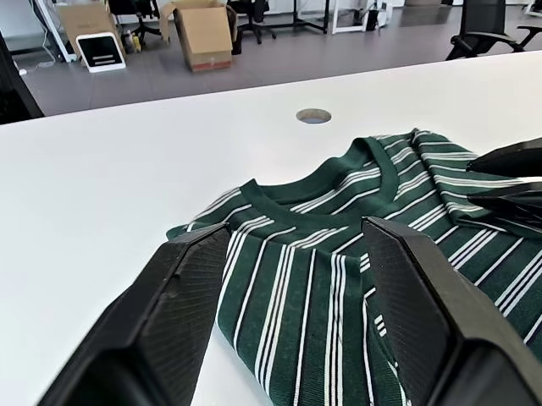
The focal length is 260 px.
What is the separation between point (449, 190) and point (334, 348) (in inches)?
7.89

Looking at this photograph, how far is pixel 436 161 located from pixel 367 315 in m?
0.21

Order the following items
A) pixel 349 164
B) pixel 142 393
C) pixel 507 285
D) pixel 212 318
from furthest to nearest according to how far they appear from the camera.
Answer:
pixel 349 164, pixel 507 285, pixel 212 318, pixel 142 393

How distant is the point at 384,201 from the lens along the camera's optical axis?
25.5cm

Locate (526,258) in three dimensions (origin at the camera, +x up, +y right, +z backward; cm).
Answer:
(-3.3, 19.8, -20.4)

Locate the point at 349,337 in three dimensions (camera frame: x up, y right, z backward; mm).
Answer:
(-79, 46, -169)

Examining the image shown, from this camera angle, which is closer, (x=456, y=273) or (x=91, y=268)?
(x=456, y=273)

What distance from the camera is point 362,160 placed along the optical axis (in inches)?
11.76

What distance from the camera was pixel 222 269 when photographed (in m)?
0.10

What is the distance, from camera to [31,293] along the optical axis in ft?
0.66

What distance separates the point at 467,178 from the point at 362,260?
6.70 inches

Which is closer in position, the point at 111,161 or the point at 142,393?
the point at 142,393

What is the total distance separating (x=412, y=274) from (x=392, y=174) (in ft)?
0.80

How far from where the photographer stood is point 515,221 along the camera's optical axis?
223 mm

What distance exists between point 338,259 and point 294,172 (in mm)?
136

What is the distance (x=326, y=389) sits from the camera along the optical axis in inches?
5.90

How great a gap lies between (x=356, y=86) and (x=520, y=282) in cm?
40.2

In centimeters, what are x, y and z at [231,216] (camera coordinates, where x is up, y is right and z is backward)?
(0.1, -4.5, -24.3)

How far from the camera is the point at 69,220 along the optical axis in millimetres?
252

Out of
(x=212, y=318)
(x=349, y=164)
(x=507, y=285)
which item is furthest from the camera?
(x=349, y=164)

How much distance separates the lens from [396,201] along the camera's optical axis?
0.847 feet

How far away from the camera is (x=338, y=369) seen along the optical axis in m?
0.16
